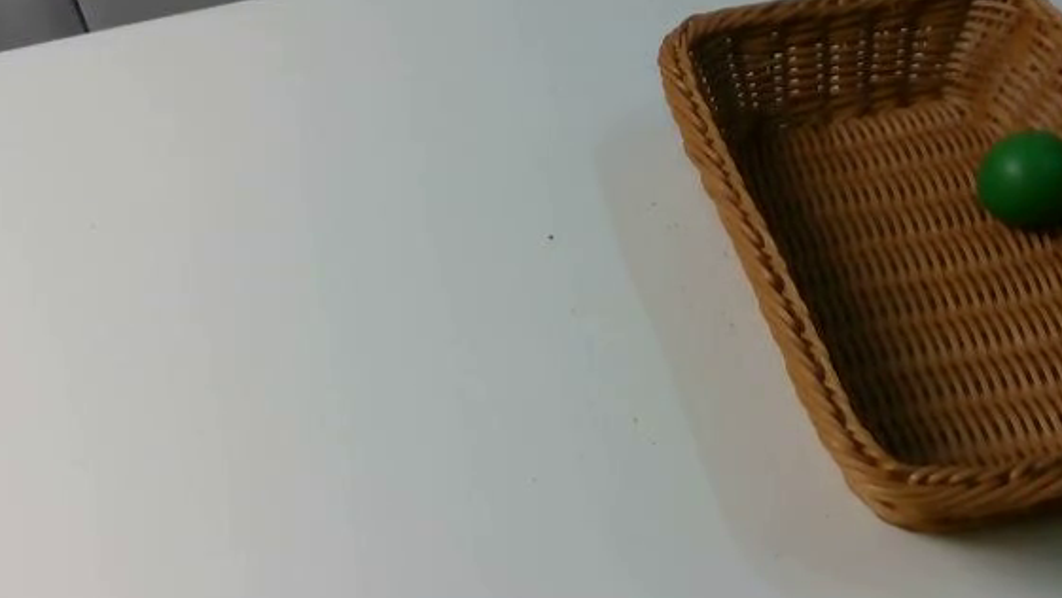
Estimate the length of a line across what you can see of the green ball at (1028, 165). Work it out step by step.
Actual size ≈ 4.3 cm
Edges: (1028, 131), (1028, 228)
Size in pixels = 228 − 131 = 97 px
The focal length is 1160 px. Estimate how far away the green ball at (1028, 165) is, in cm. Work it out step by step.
Depth = focal length × actual size ÷ size in pixels = 1160 × 4.3 ÷ 97 = 51.4 cm
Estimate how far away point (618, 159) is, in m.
0.607
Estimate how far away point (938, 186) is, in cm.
56.4
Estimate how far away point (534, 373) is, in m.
0.517
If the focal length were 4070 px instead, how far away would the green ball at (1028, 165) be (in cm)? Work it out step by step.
Depth = focal length × actual size ÷ size in pixels = 4070 × 4.3 ÷ 97 = 180.4 cm
